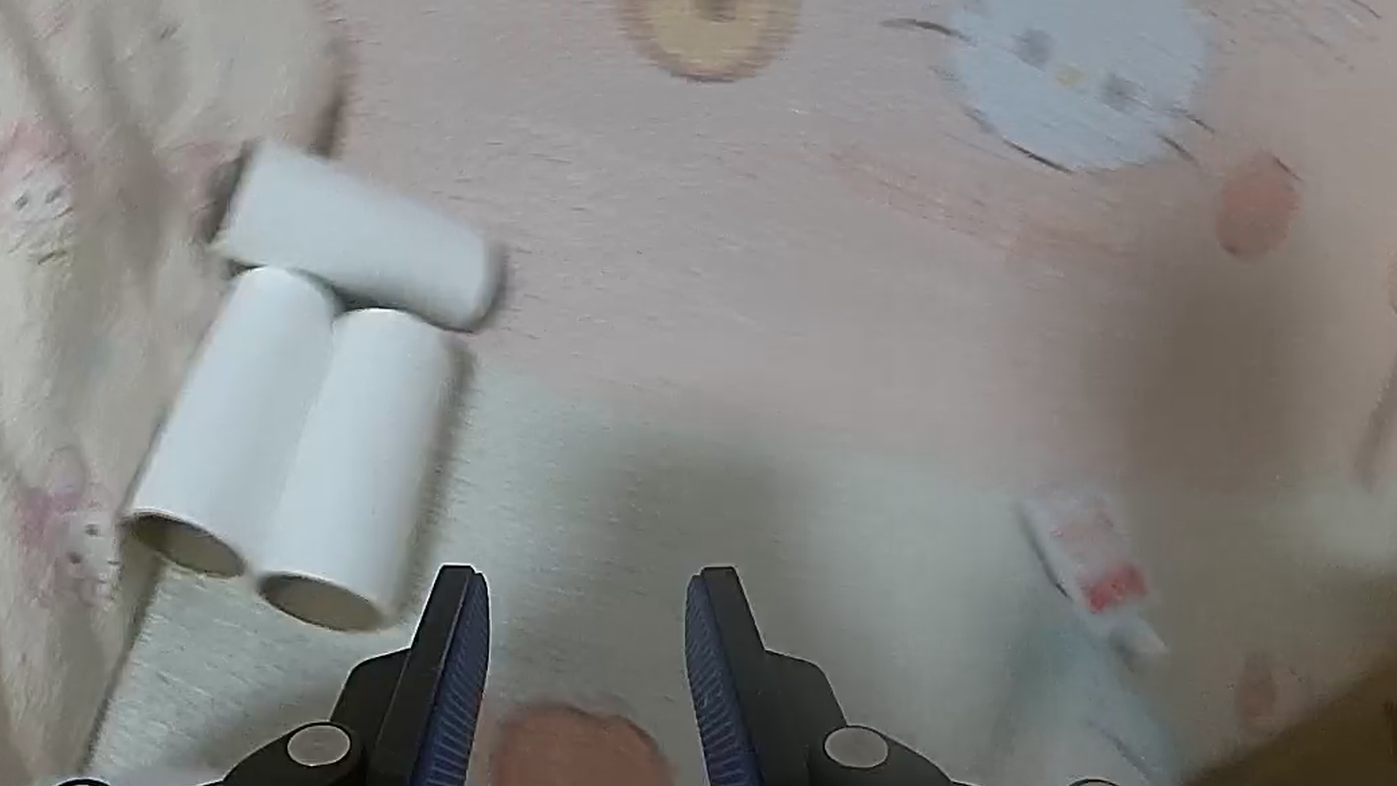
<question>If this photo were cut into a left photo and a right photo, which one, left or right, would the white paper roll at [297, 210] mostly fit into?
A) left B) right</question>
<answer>A</answer>
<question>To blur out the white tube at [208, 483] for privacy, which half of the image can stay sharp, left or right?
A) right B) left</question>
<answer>A</answer>
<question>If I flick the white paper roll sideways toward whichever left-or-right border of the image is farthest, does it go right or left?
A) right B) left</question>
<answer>A</answer>
